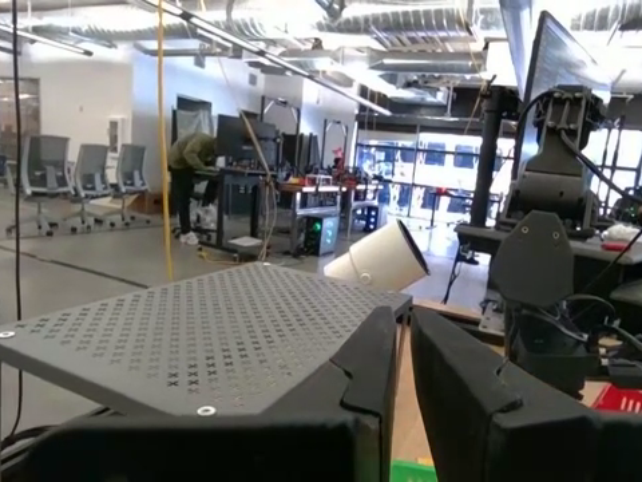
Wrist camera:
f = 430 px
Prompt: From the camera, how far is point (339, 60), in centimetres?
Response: 531.4cm, roughly.

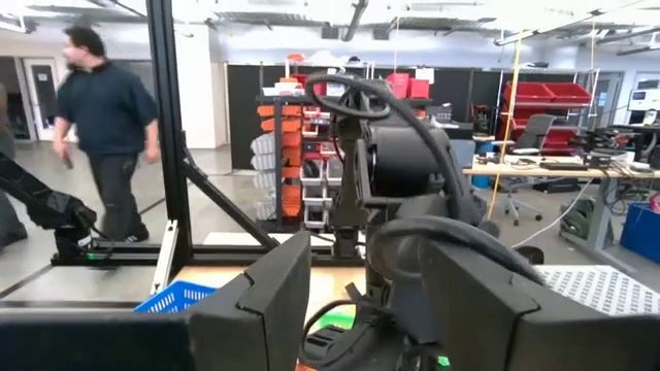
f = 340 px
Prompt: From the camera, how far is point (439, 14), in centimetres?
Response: 457.8cm, roughly.

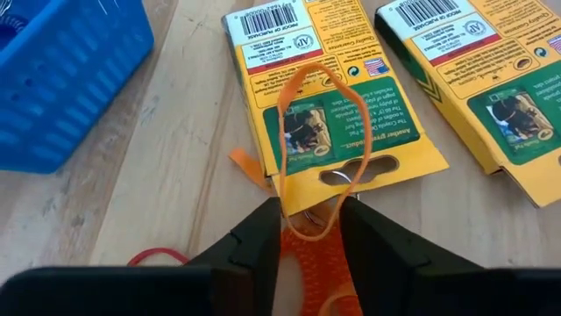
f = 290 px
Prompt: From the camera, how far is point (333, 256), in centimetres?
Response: 11.2cm, roughly.

